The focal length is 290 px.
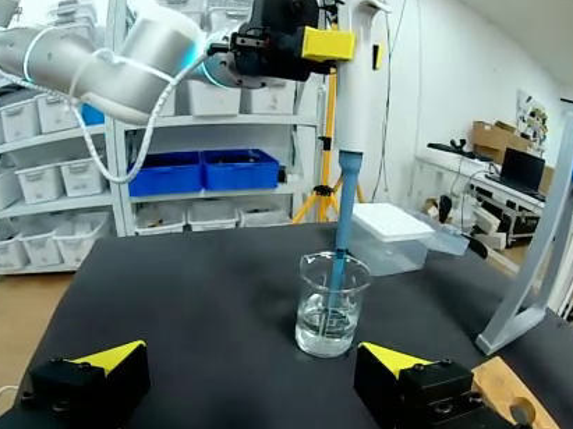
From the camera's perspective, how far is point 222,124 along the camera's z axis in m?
2.050

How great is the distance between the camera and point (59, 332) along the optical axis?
23.2 cm

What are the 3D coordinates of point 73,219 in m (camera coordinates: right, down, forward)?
(-1.432, -0.002, 1.612)

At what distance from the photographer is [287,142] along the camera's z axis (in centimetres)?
222.0

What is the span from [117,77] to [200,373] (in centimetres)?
37.0

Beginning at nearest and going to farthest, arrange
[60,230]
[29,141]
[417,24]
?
[29,141] < [60,230] < [417,24]

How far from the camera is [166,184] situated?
150.2 cm

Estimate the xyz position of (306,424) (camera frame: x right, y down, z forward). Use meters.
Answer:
(0.019, 0.157, 0.182)

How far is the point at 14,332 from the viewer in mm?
975

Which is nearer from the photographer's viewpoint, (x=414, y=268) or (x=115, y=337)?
(x=115, y=337)

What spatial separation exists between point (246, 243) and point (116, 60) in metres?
0.351

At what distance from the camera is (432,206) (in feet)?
7.052

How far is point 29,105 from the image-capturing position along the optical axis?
3.657 feet

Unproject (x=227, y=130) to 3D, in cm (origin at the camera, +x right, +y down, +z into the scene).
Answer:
(-41.6, -62.5, 207.1)

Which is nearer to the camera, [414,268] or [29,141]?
[414,268]

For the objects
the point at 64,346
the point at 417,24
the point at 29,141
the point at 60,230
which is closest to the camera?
the point at 64,346

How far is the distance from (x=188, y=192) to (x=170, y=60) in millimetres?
1281

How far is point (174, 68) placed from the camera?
1.139 ft

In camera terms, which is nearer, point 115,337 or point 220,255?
point 115,337

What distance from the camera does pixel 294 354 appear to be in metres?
0.255

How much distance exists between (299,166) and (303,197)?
0.769 feet

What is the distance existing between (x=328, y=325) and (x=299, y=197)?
2018mm

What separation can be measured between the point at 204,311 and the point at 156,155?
6.191 ft
